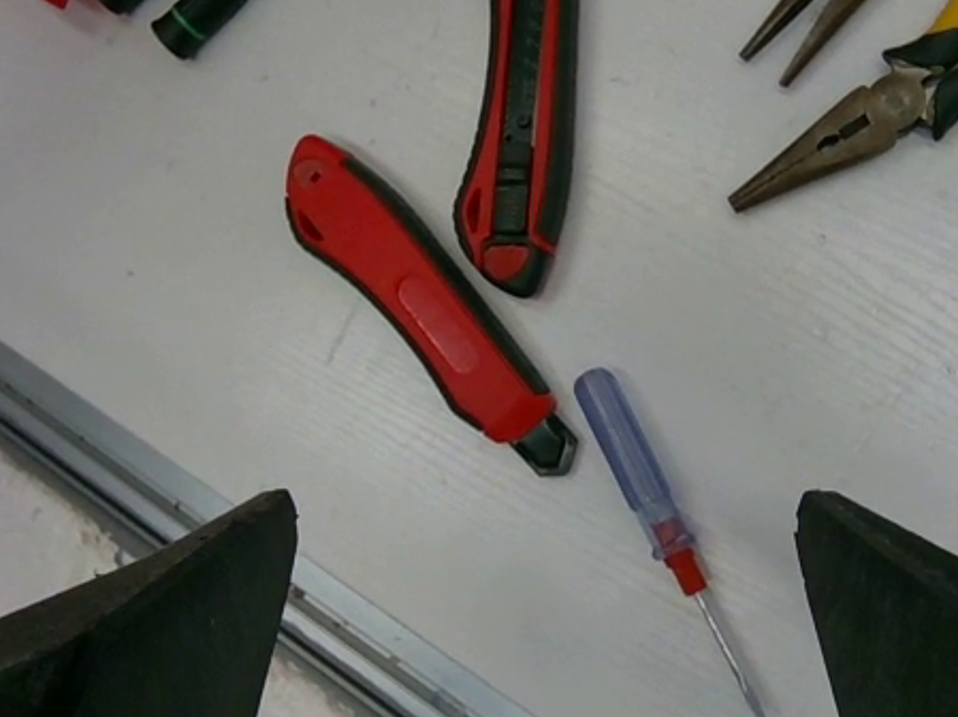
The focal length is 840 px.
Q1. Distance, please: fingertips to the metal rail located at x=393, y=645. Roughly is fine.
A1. 20 centimetres from the fingertips.

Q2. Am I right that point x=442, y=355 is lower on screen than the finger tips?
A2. No.

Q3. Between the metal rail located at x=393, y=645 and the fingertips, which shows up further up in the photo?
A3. In the photo, the fingertips appear further up.

